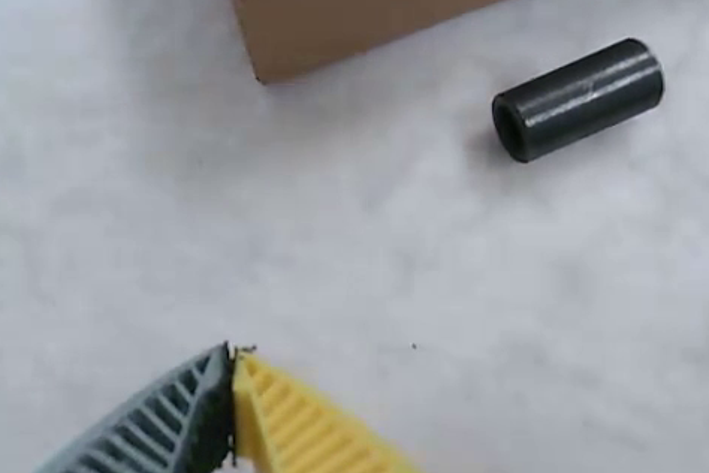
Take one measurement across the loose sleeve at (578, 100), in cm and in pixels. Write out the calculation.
Actual size ≈ 1.7 cm
Endpoints: (564, 66), (593, 133)
Apparent size = √((593 − 564)² + (133 − 66)²) = 73 px
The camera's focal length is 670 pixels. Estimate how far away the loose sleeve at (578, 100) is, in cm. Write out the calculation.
Depth = focal length × actual size ÷ apparent size = 670 × 1.7 ÷ 73 = 15.6 cm
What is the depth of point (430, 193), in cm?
17.0
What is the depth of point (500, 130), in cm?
17.0
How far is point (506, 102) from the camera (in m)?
0.162
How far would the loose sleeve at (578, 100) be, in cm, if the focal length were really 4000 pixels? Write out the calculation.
Depth = focal length × actual size ÷ apparent size = 4000 × 1.7 ÷ 73 = 93.2 cm
